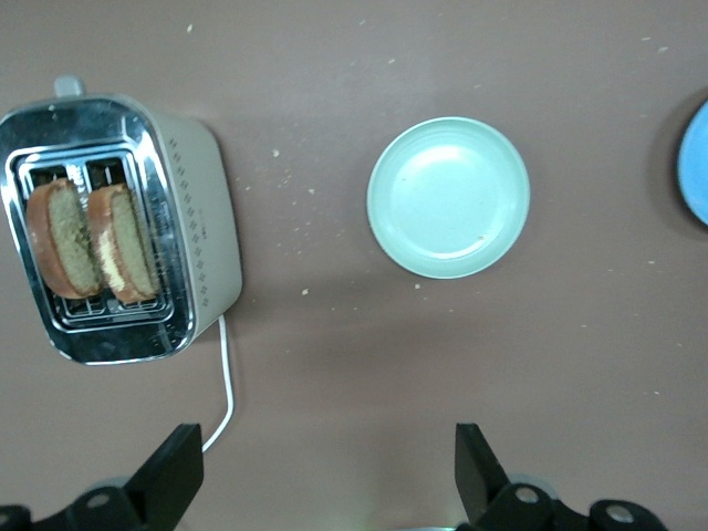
**If the image centre were the origin and the x-axis pointed left, would the toaster's x value be positive or negative?**
Positive.

**To centre the toaster in a zoomed-in view, which direction should the view window pan, left or right?**
Left.

